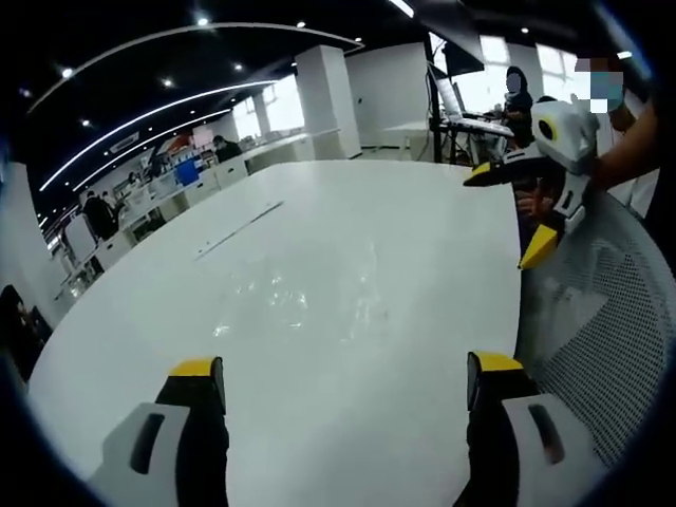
Is the distance from the camera to point (510, 311) greater than the distance to point (510, 249)? True or false?
Answer: False
How far into the scene is point (172, 129), counting from the camera? Measure in centimetres. Roughly is fine. Say it as you would aloud.
Answer: Three hundred sixty-three centimetres
Figure out whether point (183, 107) or point (331, 266) is nearer the camera.
Answer: Point (331, 266)
closer to camera: point (251, 398) or point (342, 263)?
Answer: Point (251, 398)
Point (510, 311) is how far from point (510, 249)? Measure in centimetres. Roughly is fine. Say it as you would aloud.
Answer: Thirteen centimetres
I'd like to know the distance between point (331, 266) and point (172, 129). Measure in centimetres. Roughly is fine. Say it as you would aloud.
Answer: Six hundred twenty centimetres
